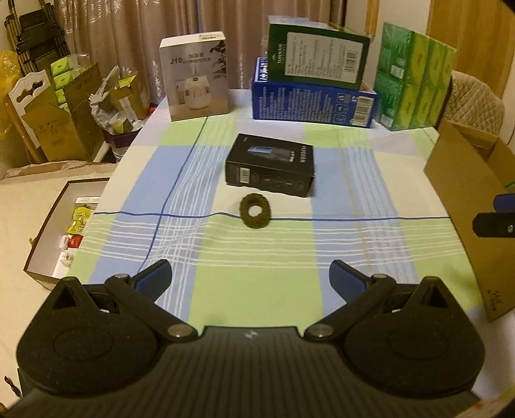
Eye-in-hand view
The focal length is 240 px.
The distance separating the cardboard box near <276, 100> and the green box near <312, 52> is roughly 12.9cm.
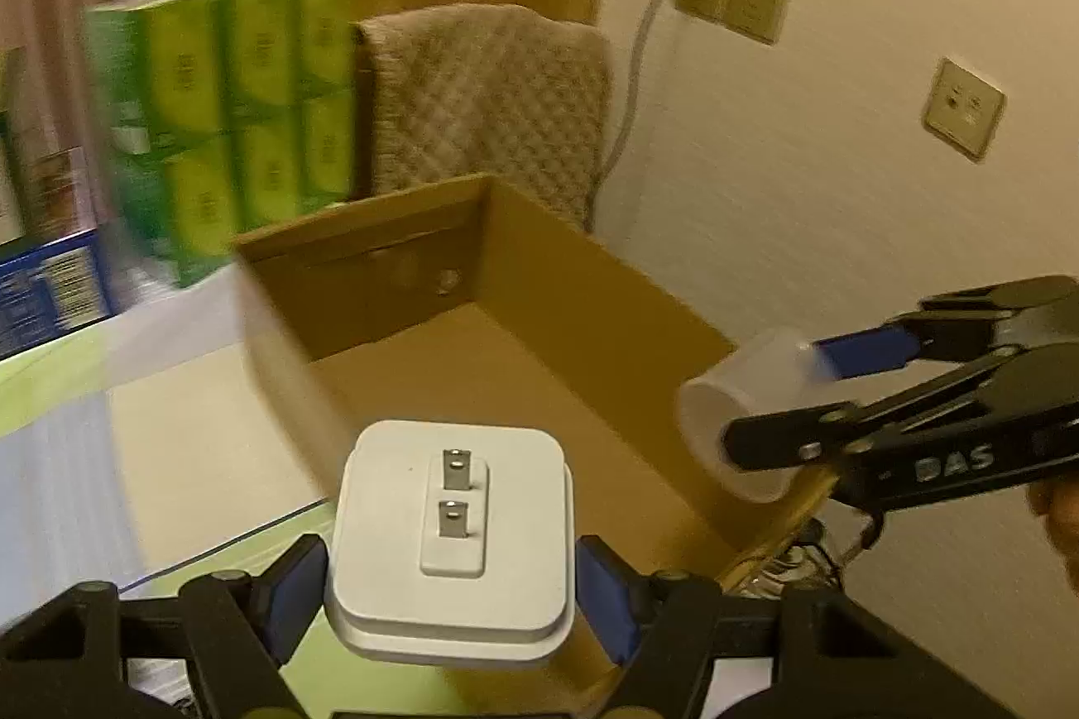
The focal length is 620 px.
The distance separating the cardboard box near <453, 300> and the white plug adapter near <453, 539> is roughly 40.5cm.
